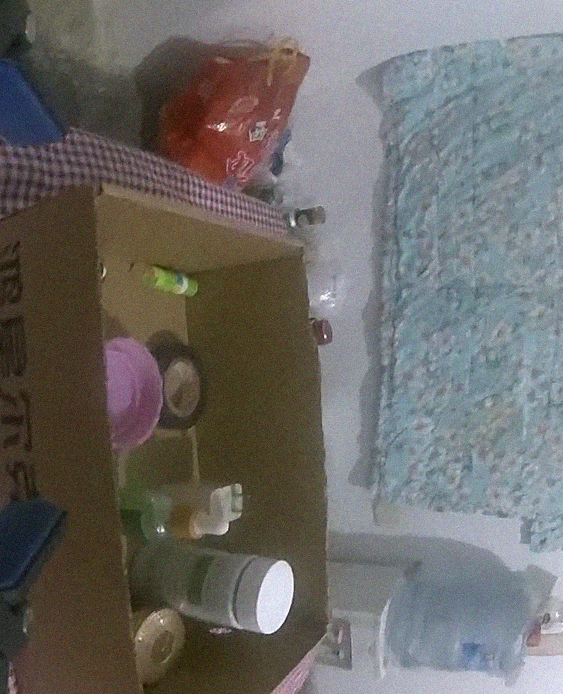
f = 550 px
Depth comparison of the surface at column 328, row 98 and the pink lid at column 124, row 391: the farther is the surface at column 328, row 98.
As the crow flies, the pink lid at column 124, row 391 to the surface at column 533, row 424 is one hundred twenty-five centimetres.
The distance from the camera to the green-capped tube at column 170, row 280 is forty-three centimetres.
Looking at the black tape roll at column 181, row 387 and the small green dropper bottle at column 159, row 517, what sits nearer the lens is the small green dropper bottle.
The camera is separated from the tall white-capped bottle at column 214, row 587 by thirty-six centimetres.
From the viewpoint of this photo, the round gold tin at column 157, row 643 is thirty-five centimetres away.
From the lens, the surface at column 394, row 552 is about one hundred fifty-six centimetres away.
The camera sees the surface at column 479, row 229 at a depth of one hundred thirty-two centimetres.
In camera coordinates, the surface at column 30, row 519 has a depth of twelve centimetres.
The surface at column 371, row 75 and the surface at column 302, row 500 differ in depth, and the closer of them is the surface at column 302, row 500.
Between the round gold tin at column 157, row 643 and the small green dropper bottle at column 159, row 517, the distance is eleven centimetres.
